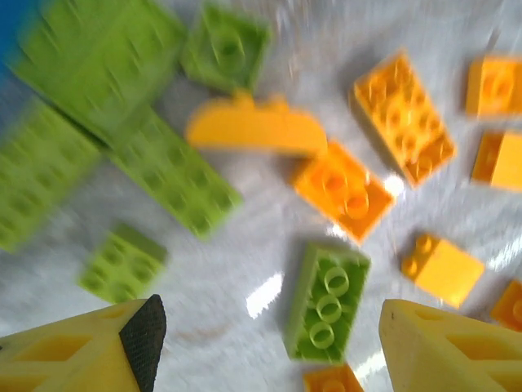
- How far is the lime green brick near x=326, y=302 from my fingertips?
A) 17.0 centimetres B) 32.0 centimetres C) 9.0 centimetres D) 4.8 centimetres
- C
